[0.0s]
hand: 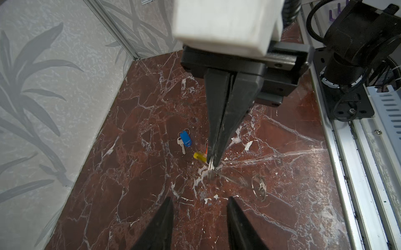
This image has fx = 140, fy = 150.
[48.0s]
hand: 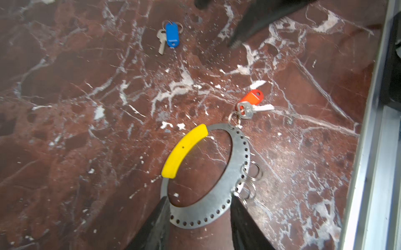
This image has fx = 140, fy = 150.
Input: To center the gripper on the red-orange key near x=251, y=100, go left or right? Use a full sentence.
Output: For alignment with the red-orange key near x=251, y=100, the direction of travel is right.
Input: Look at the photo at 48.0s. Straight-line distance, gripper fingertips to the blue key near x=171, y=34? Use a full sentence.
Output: Distance from the claw tips to the blue key near x=171, y=34 is estimated at 25.6 centimetres.
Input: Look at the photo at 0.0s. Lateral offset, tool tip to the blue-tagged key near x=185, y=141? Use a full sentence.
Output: The off-center distance of the blue-tagged key near x=185, y=141 from the gripper centerline is 3.6 centimetres to the left.
